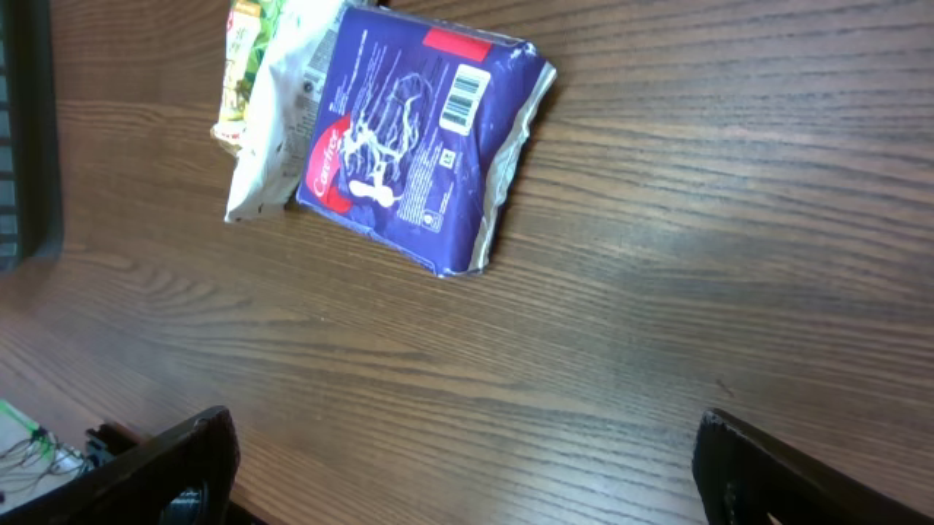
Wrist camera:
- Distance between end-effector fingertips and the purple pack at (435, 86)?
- Roughly 0.197 m.
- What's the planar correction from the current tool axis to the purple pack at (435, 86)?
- Left by 0.015 m / up by 0.051 m.
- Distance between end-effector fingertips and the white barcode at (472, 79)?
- Roughly 0.191 m.
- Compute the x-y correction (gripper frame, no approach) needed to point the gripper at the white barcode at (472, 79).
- Right by 0.004 m / up by 0.055 m.
